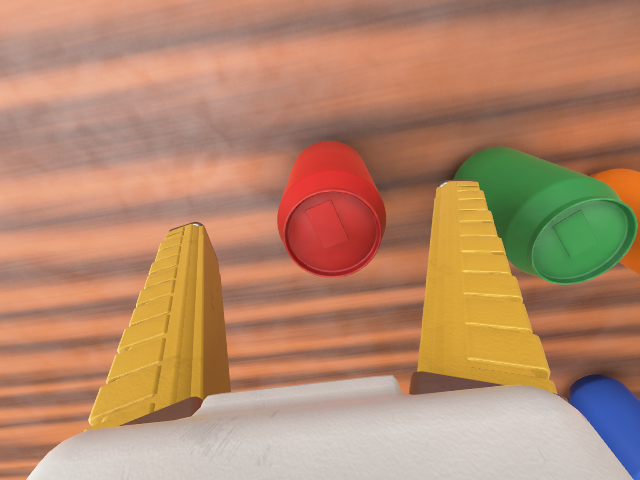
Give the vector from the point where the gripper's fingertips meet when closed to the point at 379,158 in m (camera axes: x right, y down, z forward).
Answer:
(0.047, -0.057, 0.076)

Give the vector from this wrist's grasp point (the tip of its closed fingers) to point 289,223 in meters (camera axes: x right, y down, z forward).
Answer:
(-0.016, 0.000, -0.013)

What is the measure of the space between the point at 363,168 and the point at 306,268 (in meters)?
0.070

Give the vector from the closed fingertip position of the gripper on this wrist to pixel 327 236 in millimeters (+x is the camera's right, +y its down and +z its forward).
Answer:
(4, 6, -12)

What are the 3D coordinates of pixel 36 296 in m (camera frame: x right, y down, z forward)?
(-0.288, 0.057, 0.312)

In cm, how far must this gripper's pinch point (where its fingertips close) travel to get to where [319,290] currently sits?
14.9

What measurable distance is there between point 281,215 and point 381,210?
52mm

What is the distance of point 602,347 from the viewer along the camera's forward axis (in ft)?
1.110

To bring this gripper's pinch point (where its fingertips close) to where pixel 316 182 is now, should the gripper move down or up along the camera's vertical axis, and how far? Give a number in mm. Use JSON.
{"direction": "up", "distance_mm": 20}

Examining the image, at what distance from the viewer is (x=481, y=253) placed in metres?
0.093

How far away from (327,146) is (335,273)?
9.1cm

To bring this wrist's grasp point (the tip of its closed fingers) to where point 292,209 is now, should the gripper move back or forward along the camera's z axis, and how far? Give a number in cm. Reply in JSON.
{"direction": "back", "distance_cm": 2.1}

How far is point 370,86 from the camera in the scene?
0.725 feet

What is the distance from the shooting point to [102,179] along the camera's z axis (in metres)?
0.255

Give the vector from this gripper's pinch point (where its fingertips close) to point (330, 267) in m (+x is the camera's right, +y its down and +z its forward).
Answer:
(0.005, 0.023, -0.002)

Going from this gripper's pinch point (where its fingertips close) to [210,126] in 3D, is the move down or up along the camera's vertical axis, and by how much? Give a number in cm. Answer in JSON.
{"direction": "up", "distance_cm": 7.9}

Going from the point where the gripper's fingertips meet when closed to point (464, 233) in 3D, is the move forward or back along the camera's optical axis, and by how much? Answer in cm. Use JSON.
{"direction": "back", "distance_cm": 6.4}

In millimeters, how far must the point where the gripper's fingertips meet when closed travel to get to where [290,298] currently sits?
160

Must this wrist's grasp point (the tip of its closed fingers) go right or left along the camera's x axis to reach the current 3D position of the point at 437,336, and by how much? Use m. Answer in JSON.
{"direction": "right", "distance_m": 0.027}

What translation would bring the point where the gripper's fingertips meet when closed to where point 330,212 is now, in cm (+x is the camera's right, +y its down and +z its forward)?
(0.5, -0.5, -1.8)
